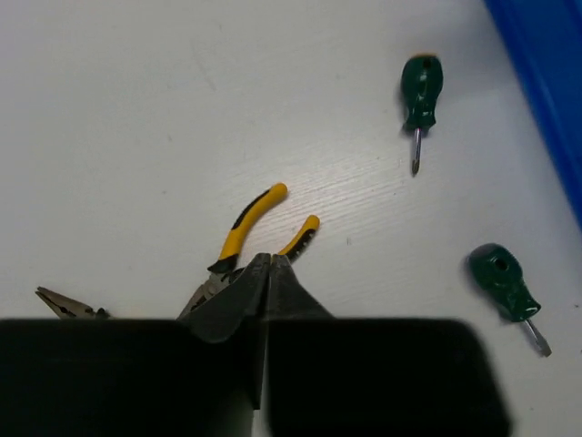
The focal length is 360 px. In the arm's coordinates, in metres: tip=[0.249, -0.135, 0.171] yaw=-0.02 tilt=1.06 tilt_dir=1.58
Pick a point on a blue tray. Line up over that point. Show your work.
Blue tray: pixel (540, 31)
Spot straight below the gripper: (289, 273)
Offset right in the image ≈ 0.195 m
Offset up in the image ≈ 0.182 m
Image right, in the arm's axes = (cos(yaw), sin(yaw)) = (cos(-0.02), sin(-0.02)) = (1.000, -0.020)
Image up, in the arm's axes = (-sin(yaw), cos(yaw)) = (0.020, 1.000)
Move = offset right × image right + offset up × image up = 0.195 × (1.000, -0.020) + 0.182 × (0.020, 1.000) = (0.199, 0.178) m
Goal = tip + move = (0.249, -0.135) + (0.199, 0.178) = (0.448, 0.043) m
Length of the move = √(0.199² + 0.178²) = 0.267 m
Lined up before moving (within 0.02 m)? 0.267 ≥ 0.02, so no
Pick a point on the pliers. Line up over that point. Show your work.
Pliers: pixel (225, 272)
Spot straight below the gripper: (289, 273)
Offset right in the image ≈ -0.054 m
Offset up in the image ≈ 0.000 m
Image right, in the arm's axes = (cos(yaw), sin(yaw)) = (cos(-0.02), sin(-0.02)) = (1.000, -0.020)
Image up, in the arm's axes = (-sin(yaw), cos(yaw)) = (0.020, 1.000)
Move = offset right × image right + offset up × image up = -0.054 × (1.000, -0.020) + 0.000 × (0.020, 1.000) = (-0.054, 0.001) m
Goal = tip + move = (0.249, -0.135) + (-0.054, 0.001) = (0.195, -0.134) m
Length of the move = √((-0.054)² + 0.001²) = 0.054 m
Lined up before moving (within 0.02 m)? 0.054 ≥ 0.02, so no
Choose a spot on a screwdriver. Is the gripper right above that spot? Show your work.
Screwdriver: pixel (496, 270)
Spot straight below the gripper: (289, 273)
Offset right in the image ≈ 0.156 m
Offset up in the image ≈ 0.001 m
Image right, in the arm's axes = (cos(yaw), sin(yaw)) = (cos(-0.02), sin(-0.02)) = (1.000, -0.020)
Image up, in the arm's axes = (-sin(yaw), cos(yaw)) = (0.020, 1.000)
Move = offset right × image right + offset up × image up = 0.156 × (1.000, -0.020) + 0.001 × (0.020, 1.000) = (0.156, -0.002) m
Goal = tip + move = (0.249, -0.135) + (0.156, -0.002) = (0.405, -0.137) m
Length of the move = √(0.156² + (-0.002)²) = 0.156 m
Lined up (within 0.02 m)? 0.156 ≥ 0.02, so no
